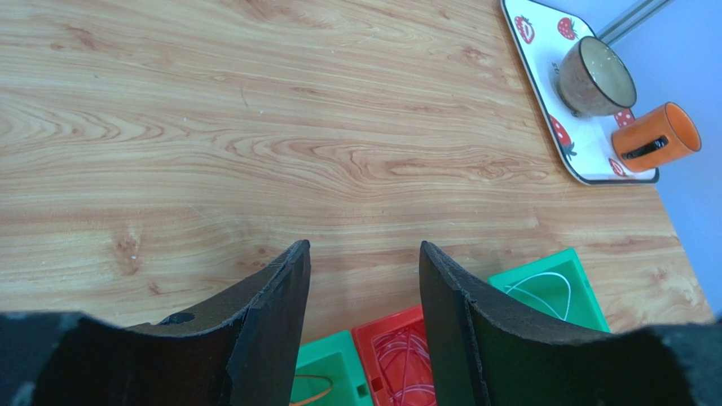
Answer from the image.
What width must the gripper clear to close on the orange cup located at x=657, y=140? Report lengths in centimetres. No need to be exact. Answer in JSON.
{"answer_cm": 8}
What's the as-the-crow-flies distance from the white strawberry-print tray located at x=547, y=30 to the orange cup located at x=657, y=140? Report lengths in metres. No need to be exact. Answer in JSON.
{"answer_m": 0.27}
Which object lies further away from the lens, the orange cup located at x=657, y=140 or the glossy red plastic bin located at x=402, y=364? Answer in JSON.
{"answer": "orange cup"}
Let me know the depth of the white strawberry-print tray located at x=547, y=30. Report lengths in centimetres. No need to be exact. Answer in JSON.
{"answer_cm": 66}
